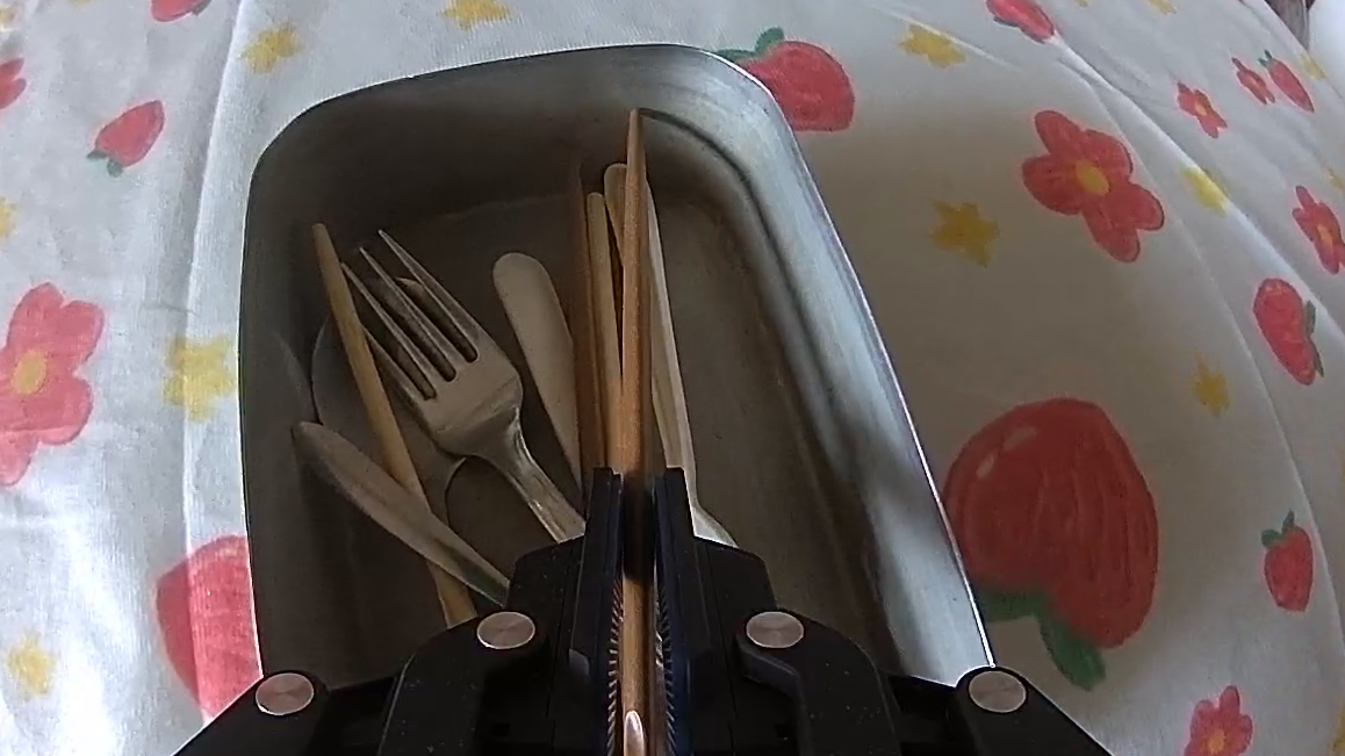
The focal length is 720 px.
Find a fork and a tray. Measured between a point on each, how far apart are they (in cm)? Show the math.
Fork: pixel (437, 353), depth ≈ 16.7 cm
Tray: pixel (811, 463), depth ≈ 17.5 cm
Gap in the image plane ≈ 9.6 cm
Depth gap = 17.5 − 16.7 = 0.8 cm
Distance = √(gap in the image plane² + depth gap²) = √(9.6² + 0.8²) = 9.6 cm
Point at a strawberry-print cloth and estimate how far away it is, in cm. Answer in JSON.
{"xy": [1185, 405], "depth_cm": 18.8}
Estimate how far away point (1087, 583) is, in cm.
16.1
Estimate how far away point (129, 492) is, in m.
0.157
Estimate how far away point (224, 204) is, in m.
0.203
